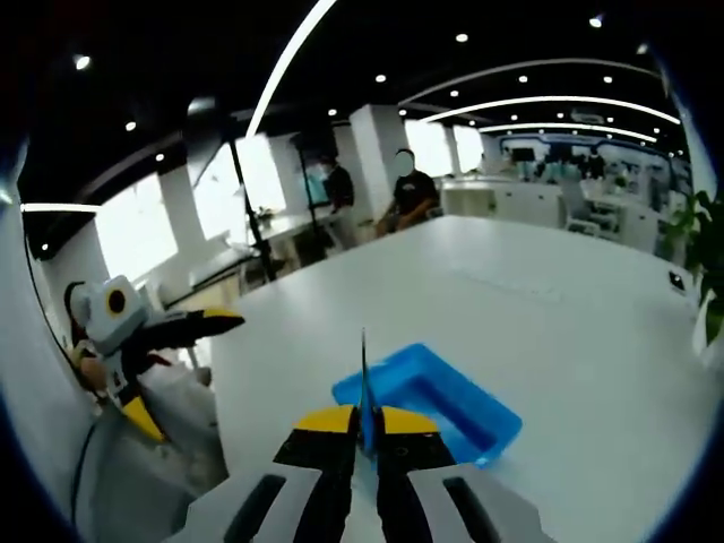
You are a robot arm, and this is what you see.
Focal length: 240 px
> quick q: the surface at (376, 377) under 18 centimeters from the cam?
No.
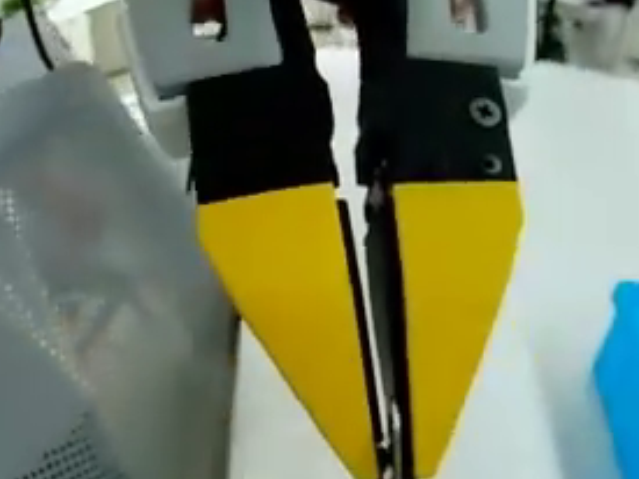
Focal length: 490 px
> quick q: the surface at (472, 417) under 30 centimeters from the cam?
Yes.
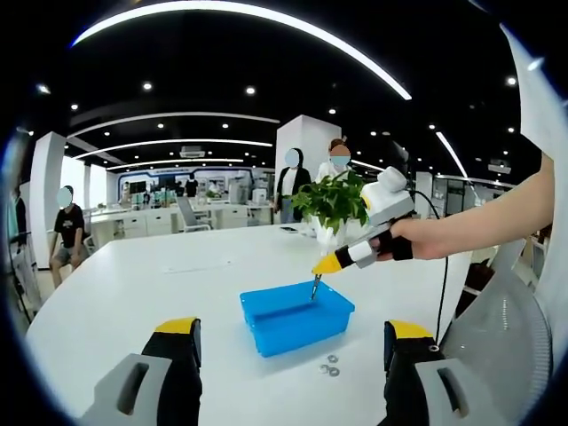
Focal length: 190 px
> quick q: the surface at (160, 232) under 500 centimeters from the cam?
Yes.
